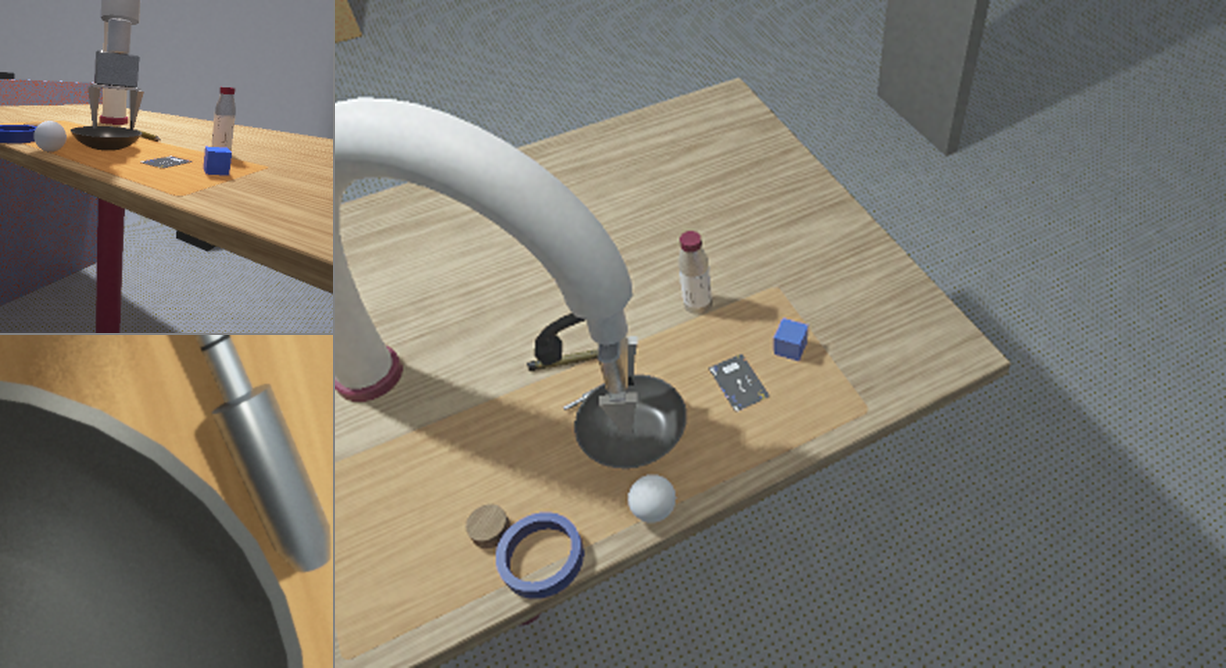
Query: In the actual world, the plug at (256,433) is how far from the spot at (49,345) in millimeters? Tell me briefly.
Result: About 49 millimetres apart.
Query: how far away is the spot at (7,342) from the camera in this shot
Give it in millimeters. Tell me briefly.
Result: 135 millimetres.
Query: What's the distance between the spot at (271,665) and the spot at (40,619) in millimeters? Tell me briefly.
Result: 56 millimetres
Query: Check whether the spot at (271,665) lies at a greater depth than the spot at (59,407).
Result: yes
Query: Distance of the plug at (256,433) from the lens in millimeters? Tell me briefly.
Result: 132 millimetres from the camera.
